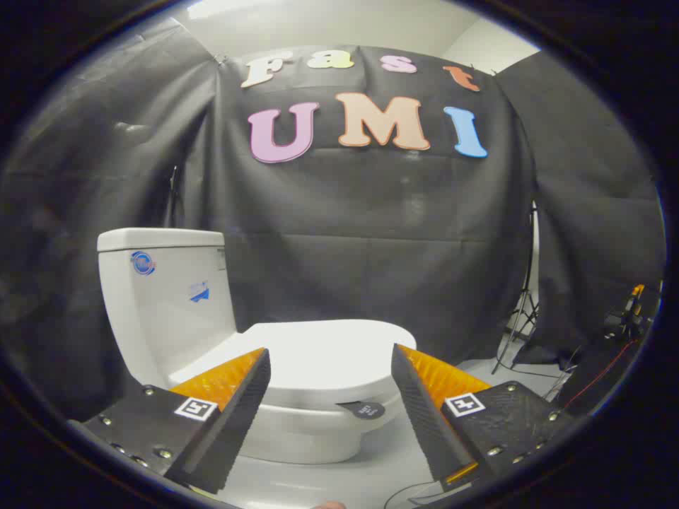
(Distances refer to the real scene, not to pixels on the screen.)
The distance separating the point at (247, 136) and the point at (478, 345) is roughly 1493 mm.
In this image, the depth of the point at (258, 203) is roughly 821 mm.
The point at (478, 345) sits 855 mm from the camera.
